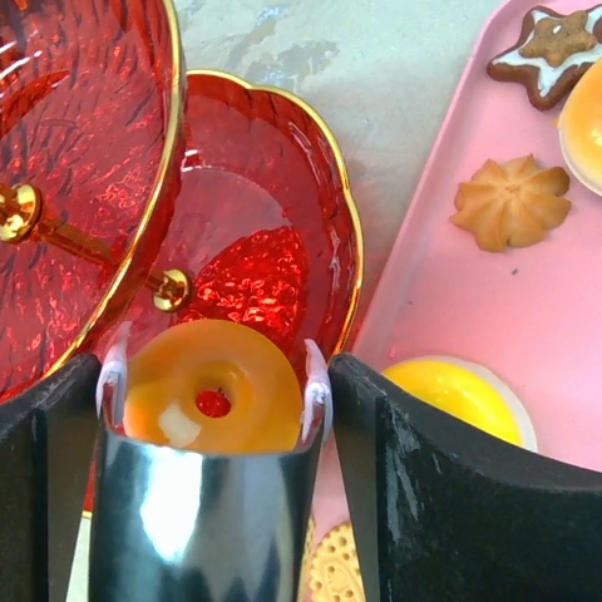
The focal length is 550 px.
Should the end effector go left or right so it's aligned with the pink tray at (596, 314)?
Right.
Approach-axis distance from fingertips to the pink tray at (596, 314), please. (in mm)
44 mm along the approach axis.
